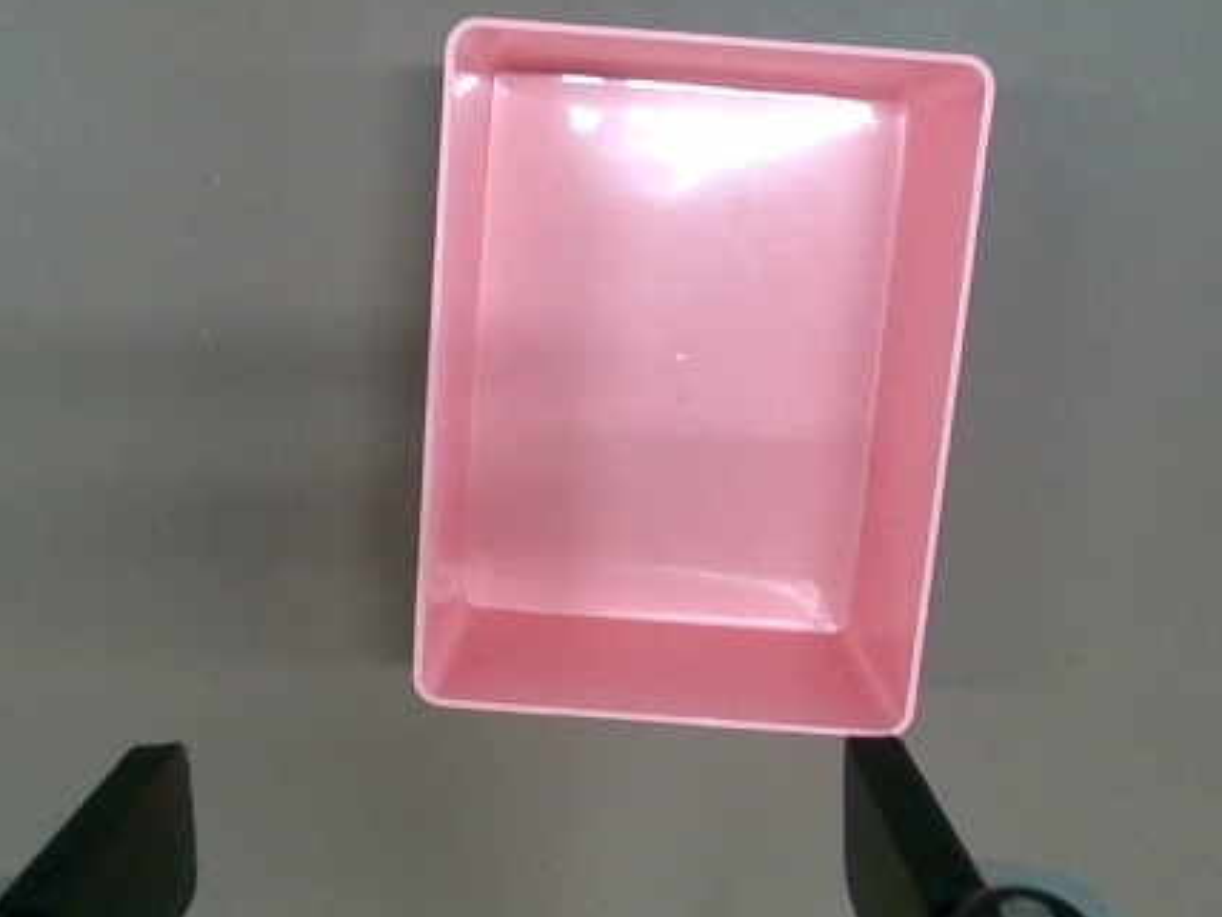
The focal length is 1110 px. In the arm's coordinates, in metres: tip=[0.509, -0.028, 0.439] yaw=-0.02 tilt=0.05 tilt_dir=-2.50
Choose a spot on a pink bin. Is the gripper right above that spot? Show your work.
Pink bin: at (689, 381)
Going straight down, the gripper lands at: (594, 347)
Error right in the image: about 0.051 m
Error up in the image: about -0.019 m
Image right, in the arm's axes = (cos(yaw), sin(yaw)) = (cos(-0.02), sin(-0.02)) = (1.000, -0.020)
Image up, in the arm's axes = (-sin(yaw), cos(yaw)) = (0.020, 1.000)
Move = error right * image right + error up * image up = 0.051 * (1.000, -0.020) + (-0.019) * (0.020, 1.000) = (0.051, -0.020) m
New position = tip + move = (0.509, -0.028) + (0.051, -0.020) = (0.560, -0.048) m
Length of the move = sqrt(0.051^2 + (-0.020)^2) = 0.055 m
Lined up (within 0.02 m)? 0.055 >= 0.02, so no
